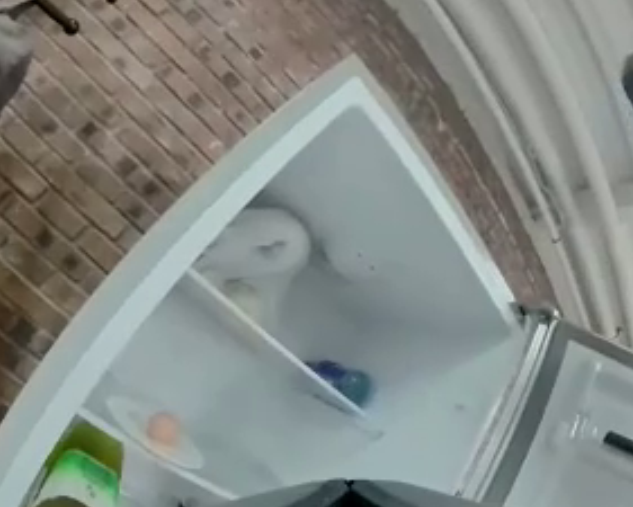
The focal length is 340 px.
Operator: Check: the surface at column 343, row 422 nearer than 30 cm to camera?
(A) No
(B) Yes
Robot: (A)
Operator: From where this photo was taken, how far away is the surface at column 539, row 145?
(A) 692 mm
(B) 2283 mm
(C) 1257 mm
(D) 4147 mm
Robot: (C)
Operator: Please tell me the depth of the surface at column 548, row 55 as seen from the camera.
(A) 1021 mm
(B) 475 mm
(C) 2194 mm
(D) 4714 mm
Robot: (A)
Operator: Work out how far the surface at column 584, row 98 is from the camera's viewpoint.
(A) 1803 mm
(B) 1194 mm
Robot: (B)
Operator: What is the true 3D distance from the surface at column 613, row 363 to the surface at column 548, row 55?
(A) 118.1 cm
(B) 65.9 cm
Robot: (A)
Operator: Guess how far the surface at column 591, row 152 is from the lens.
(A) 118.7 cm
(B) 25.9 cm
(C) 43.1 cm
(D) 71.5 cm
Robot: (A)
